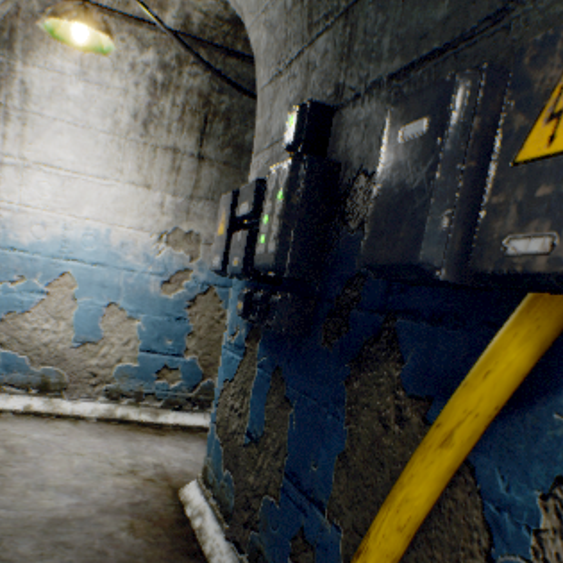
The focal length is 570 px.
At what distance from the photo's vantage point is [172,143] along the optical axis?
16.1 ft

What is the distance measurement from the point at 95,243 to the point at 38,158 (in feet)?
2.37

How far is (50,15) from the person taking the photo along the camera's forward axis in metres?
3.67

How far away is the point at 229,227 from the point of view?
2.72 metres

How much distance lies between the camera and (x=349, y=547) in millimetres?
1472

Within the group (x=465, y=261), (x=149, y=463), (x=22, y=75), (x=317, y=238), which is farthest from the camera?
(x=22, y=75)

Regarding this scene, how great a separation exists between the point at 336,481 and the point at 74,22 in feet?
10.4

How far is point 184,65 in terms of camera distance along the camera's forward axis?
4.70 metres

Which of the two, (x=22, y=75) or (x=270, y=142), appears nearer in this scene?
(x=270, y=142)

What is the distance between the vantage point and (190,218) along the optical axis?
4.98 m

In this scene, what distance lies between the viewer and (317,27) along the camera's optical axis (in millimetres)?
2461

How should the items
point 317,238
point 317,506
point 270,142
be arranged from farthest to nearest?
point 270,142
point 317,238
point 317,506

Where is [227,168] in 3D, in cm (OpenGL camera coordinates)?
(-44, 89, -507)

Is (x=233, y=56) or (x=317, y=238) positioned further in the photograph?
(x=233, y=56)

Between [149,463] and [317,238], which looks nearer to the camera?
[317,238]

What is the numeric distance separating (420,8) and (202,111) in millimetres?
3393

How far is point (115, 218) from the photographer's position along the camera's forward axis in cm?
479

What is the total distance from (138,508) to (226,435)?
0.70 meters

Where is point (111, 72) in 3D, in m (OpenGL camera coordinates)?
(-1.25, 1.49, -4.65)

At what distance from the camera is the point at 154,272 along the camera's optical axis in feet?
16.0

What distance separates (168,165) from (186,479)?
2592mm

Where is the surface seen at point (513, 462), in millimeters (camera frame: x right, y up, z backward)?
(429, -334, -1001)

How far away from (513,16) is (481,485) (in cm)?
97
